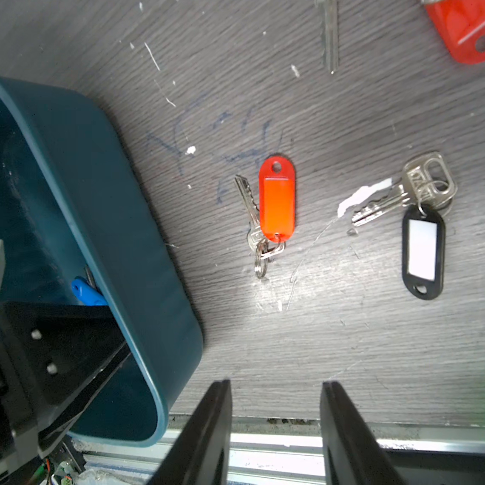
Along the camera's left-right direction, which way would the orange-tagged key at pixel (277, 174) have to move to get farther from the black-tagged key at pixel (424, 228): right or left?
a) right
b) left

b

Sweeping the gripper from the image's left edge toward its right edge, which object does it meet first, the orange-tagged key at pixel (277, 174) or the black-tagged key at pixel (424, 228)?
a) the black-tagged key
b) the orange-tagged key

b

